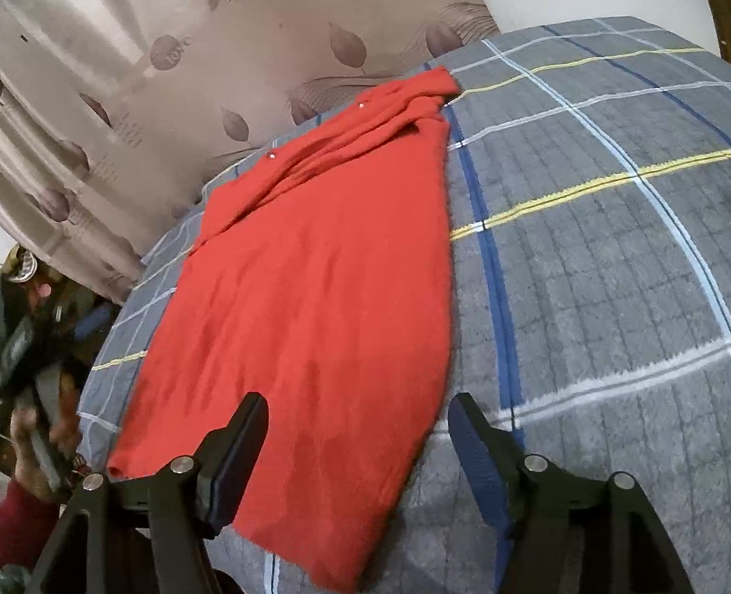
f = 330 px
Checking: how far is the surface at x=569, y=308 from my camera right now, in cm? Maybe 11.9cm.
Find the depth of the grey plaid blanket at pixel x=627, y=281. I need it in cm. I'd say 10.9cm.
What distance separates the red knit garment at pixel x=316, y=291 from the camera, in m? 0.213m, roughly.
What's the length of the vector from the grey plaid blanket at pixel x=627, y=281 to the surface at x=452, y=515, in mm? Just about 118mm.
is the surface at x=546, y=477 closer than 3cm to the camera No
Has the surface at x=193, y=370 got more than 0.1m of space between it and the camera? Yes
